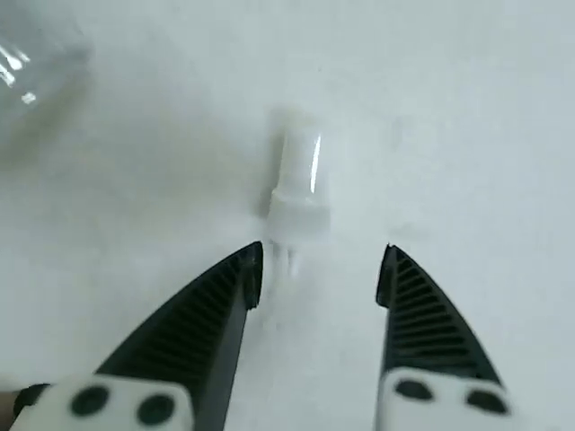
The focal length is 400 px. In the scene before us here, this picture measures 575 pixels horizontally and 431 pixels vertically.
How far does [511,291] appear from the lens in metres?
0.179

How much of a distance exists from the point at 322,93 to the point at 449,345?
98mm

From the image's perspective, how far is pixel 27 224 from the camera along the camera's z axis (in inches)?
6.21

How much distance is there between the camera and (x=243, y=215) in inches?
6.36

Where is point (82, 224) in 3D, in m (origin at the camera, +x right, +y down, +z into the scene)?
(-0.084, 0.004, 0.159)

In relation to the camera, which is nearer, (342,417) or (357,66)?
(357,66)

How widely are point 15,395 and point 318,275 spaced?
0.148m

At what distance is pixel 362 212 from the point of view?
0.537ft

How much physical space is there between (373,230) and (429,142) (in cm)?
4.1

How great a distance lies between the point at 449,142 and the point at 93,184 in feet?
0.450

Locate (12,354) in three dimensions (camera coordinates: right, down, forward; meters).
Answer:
(-0.123, 0.060, 0.175)

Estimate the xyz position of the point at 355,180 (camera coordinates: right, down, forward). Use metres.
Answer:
(0.023, -0.014, 0.159)

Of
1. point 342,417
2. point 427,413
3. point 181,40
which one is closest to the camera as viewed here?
point 427,413

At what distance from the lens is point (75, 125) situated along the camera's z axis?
0.148 metres

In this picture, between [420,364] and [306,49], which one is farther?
[306,49]

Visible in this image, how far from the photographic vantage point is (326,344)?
18.2 cm

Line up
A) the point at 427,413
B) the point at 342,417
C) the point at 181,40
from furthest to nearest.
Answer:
the point at 342,417 → the point at 181,40 → the point at 427,413

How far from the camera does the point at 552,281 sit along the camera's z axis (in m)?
0.179

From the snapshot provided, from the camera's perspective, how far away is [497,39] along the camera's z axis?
14.7 cm

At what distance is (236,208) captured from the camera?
16.0 centimetres

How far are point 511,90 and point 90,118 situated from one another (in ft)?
0.512

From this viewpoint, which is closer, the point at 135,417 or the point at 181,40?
the point at 135,417

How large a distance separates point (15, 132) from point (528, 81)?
7.49 inches
